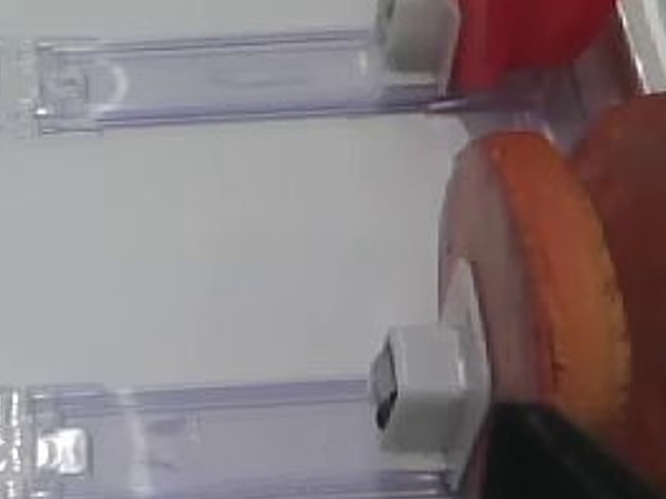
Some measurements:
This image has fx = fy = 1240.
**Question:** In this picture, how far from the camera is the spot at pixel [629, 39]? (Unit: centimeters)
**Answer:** The camera is 38.4 cm from the spot at pixel [629, 39].

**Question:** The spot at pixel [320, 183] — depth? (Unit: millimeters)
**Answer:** 384 mm or so.

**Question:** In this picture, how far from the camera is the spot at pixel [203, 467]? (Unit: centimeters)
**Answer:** 33.3 cm from the camera.

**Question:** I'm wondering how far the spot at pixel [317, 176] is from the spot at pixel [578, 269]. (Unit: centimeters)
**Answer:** roughly 14.3 cm

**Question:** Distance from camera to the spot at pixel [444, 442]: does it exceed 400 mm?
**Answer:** no

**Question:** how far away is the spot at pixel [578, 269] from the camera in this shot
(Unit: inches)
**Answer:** Roughly 10.0 in.

